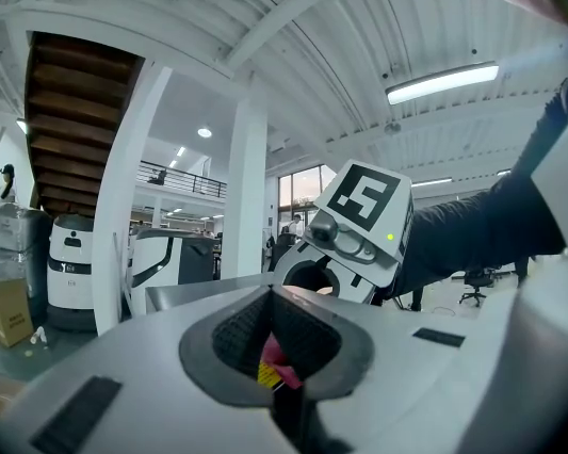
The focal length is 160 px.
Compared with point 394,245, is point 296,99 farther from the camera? Yes
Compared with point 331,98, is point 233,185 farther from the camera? No
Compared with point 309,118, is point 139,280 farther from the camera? No
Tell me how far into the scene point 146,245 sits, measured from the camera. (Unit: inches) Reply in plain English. Relative to the camera, point 146,245 sits at a depth of 40.0 in.
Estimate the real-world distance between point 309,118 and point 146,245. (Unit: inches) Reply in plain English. The direct distance between point 309,118 and point 146,245 works out to 94.3 in.
